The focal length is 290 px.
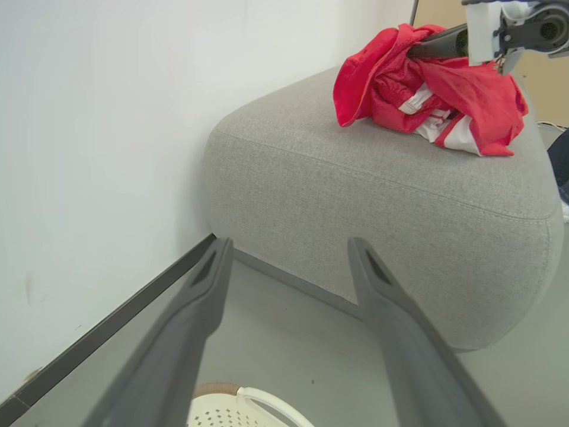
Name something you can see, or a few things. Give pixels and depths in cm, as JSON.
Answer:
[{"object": "seat", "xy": [379, 195], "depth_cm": 35.8}, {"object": "wall", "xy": [35, 119], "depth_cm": 32.7}, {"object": "clothing", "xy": [438, 95], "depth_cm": 33.2}]

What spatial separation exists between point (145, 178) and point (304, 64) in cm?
48.3

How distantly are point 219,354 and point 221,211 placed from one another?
247mm

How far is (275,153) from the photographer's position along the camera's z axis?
422 millimetres

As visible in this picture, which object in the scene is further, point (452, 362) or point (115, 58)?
point (115, 58)

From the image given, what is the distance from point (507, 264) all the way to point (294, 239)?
0.892 feet

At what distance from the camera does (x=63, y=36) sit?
316mm

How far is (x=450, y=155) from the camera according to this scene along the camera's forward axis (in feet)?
1.155

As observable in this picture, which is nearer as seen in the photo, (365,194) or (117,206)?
(365,194)

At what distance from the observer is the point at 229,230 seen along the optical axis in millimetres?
536

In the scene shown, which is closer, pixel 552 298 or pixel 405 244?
pixel 405 244

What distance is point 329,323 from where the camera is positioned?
1.833ft

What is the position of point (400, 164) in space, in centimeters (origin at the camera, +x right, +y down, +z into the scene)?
(14.5, -6.1, 35.6)

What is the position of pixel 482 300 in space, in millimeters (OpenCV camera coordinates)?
(236, 105, 333)

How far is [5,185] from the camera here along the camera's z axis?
1.072 ft

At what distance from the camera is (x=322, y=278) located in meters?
0.458

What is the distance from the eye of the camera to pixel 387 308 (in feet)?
0.253

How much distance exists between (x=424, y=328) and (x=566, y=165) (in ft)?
3.823
